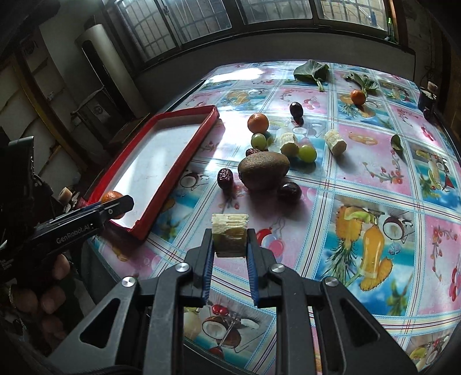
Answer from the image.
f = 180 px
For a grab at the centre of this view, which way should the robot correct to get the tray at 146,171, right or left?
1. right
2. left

2.

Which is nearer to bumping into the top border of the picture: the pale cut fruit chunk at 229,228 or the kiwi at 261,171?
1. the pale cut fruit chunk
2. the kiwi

2.

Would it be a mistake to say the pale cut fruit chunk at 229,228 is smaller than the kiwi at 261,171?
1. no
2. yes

1.

